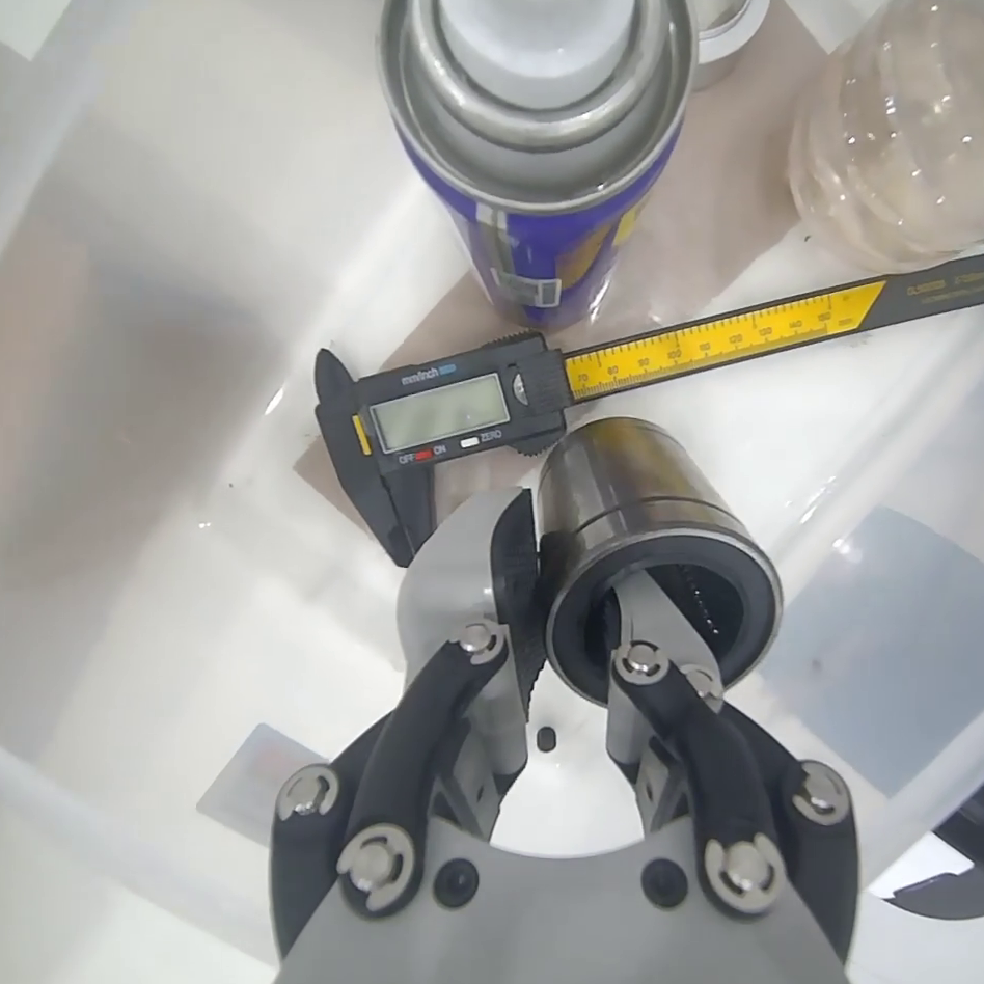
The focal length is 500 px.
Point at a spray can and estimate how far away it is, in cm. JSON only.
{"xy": [535, 85], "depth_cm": 5.5}
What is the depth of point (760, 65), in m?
0.15
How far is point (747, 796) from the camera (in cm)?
6.8
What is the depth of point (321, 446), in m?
0.17
